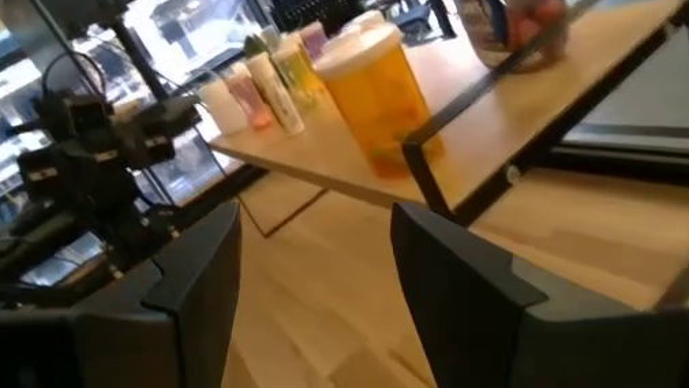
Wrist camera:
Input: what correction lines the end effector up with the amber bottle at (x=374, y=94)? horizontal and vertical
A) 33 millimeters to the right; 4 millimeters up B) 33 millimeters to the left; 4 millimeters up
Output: A
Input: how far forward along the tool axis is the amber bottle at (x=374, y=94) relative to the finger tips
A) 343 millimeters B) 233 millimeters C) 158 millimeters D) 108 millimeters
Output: D
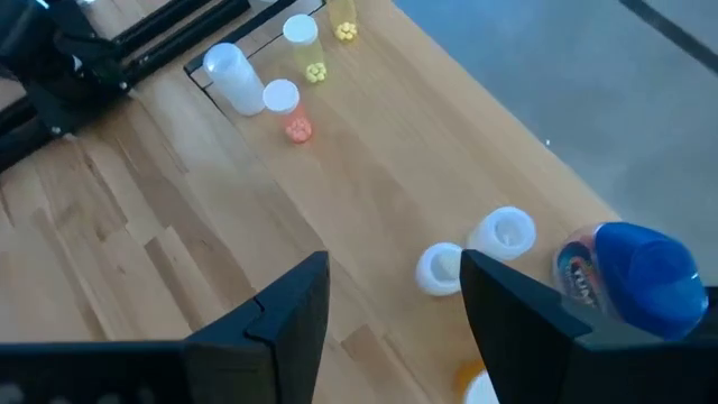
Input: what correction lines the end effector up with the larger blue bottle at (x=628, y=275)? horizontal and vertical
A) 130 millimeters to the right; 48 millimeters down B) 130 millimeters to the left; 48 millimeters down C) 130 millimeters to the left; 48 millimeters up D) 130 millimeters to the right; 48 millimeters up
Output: A
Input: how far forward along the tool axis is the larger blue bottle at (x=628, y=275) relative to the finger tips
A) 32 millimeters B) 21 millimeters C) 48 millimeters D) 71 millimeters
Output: D
